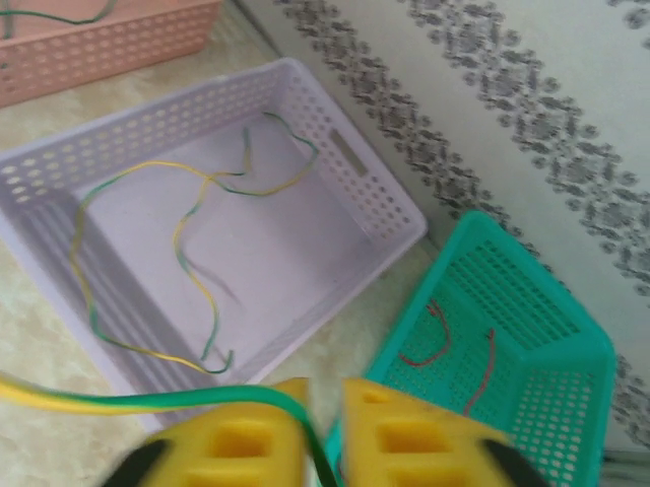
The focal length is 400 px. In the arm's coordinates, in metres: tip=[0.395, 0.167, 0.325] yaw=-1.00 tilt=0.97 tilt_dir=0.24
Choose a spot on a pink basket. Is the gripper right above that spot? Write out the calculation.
Pink basket: pixel (51, 56)
Going straight down, the gripper lands at: (175, 428)
Offset right in the picture ≈ -0.162 m
Offset up in the picture ≈ 0.310 m
Picture right, in the arm's axes = (cos(yaw), sin(yaw)) = (cos(-1.00), sin(-1.00)) = (0.540, -0.841)
Picture up, in the arm's axes = (-sin(yaw), cos(yaw)) = (0.841, 0.540)
Move = offset right × picture right + offset up × picture up = -0.162 × (0.540, -0.841) + 0.310 × (0.841, 0.540) = (0.173, 0.304) m
New position = tip + move = (0.395, 0.167) + (0.173, 0.304) = (0.568, 0.471) m
Length of the move = √(0.173² + 0.304²) = 0.350 m
Lined up (within 0.02 m)? 0.350 ≥ 0.02, so no
